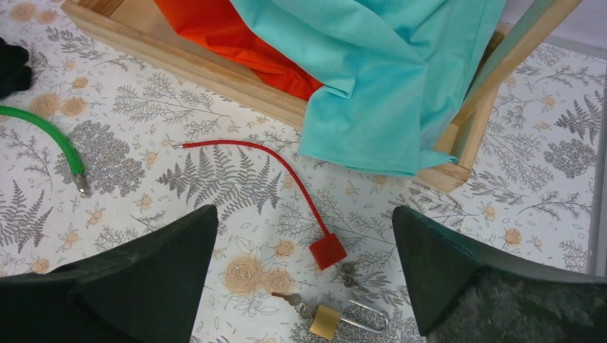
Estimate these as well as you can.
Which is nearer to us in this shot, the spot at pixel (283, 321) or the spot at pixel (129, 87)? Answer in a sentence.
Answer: It's the spot at pixel (283, 321).
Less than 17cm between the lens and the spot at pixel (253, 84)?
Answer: No.
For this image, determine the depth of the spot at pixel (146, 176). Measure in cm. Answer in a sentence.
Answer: I'd estimate 39.2cm.
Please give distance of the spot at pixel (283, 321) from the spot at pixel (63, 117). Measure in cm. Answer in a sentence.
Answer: It's about 39.8cm.
